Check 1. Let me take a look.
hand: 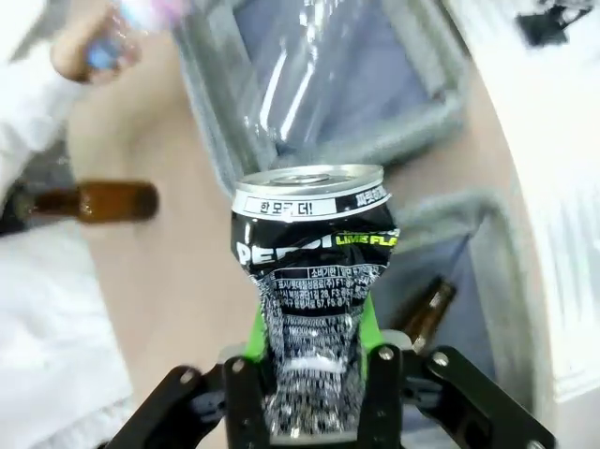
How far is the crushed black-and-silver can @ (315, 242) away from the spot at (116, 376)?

562 mm

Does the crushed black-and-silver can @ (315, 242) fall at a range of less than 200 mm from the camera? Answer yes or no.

yes

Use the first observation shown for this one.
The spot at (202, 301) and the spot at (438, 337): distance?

284 mm

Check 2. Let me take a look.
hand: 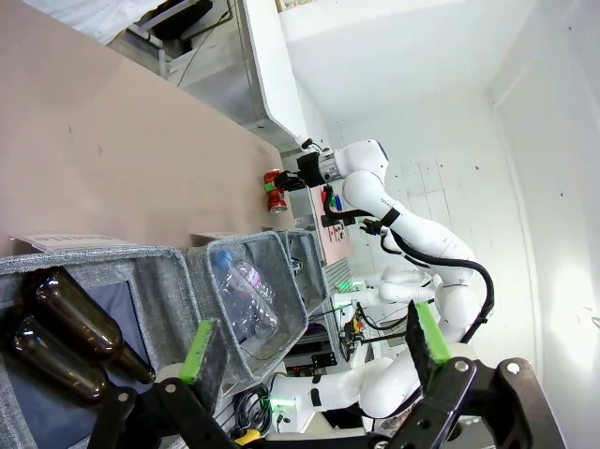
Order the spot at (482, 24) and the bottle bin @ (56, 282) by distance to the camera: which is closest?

the bottle bin @ (56, 282)

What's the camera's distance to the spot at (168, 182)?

547 mm

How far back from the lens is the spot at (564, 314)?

2540 mm

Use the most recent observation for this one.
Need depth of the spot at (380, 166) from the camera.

867 mm

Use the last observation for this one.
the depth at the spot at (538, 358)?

3116 mm

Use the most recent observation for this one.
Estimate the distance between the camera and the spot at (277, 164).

1146 mm

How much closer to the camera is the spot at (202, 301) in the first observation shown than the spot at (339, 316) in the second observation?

1906 mm

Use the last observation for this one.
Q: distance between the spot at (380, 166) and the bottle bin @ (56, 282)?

784 mm

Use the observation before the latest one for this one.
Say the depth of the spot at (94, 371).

474 mm

